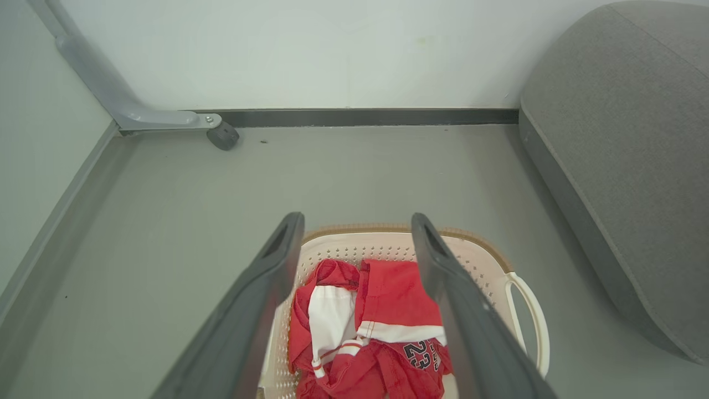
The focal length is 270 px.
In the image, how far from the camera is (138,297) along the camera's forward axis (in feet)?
1.313

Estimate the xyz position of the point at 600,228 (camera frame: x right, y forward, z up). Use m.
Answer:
(0.390, 0.413, -0.025)

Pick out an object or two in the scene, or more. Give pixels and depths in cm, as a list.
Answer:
- basket (472,260): 35.7 cm

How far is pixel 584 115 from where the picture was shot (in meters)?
0.446

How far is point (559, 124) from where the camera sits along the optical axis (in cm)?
49.3

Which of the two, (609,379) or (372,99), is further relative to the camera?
(372,99)

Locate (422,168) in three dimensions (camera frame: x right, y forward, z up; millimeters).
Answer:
(151, 599, 99)

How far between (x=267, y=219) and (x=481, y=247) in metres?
0.354

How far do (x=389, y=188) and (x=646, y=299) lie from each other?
0.425 metres

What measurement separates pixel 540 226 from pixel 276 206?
531 mm

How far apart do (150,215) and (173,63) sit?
309 millimetres

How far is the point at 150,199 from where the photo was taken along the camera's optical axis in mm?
484

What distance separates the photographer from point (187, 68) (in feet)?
1.752

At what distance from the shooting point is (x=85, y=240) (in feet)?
1.415

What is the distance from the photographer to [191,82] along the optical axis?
1.841 feet

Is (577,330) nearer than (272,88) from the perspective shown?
Yes

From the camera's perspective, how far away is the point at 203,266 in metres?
0.434

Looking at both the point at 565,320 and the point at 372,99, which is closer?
the point at 565,320
